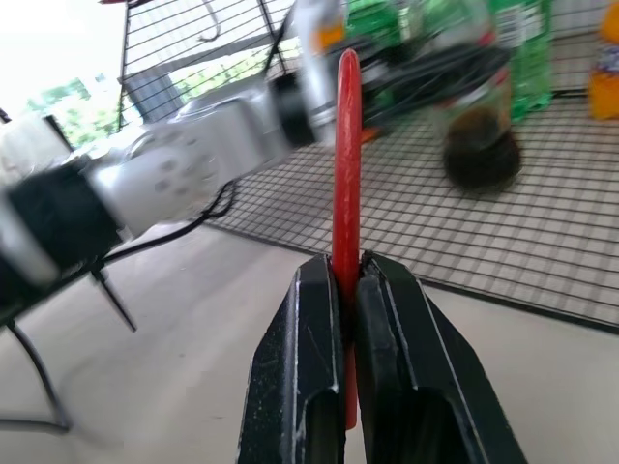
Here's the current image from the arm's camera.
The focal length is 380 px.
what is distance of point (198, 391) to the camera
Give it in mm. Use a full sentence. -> The depth of point (198, 391) is 239 millimetres.
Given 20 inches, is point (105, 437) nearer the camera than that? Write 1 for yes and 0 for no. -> 1
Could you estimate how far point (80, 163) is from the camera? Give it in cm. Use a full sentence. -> Relative to the camera, point (80, 163) sits at a depth of 20.6 centimetres.
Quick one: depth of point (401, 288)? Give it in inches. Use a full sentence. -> From the lens, point (401, 288) is about 2.9 inches away.
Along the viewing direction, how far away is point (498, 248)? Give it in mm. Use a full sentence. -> The camera is separated from point (498, 248) by 241 millimetres.
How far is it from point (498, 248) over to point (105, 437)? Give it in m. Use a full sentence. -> The actual distance between point (498, 248) and point (105, 437) is close to 0.274 metres.
